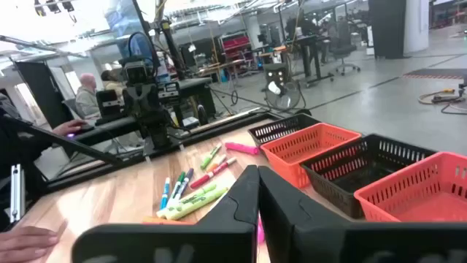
left or right from the gripper to the orange bin located at x=300, y=145 - Right.
TCP approach offset of the orange bin located at x=300, y=145 - 34.9 cm.
